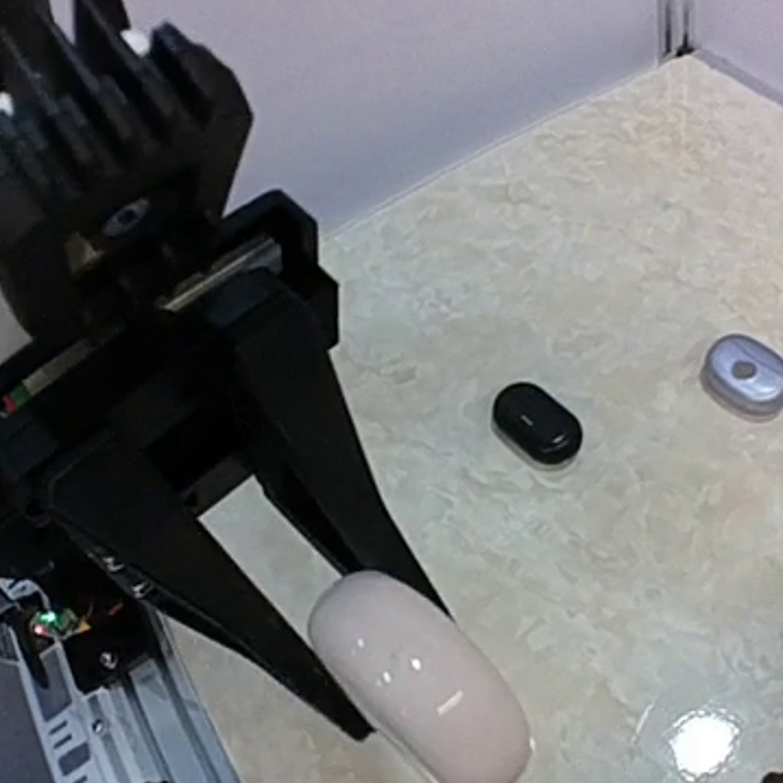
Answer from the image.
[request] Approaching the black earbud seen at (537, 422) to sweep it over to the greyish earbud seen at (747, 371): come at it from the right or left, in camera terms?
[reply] left
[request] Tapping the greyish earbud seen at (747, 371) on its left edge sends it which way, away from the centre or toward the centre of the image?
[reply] away from the centre
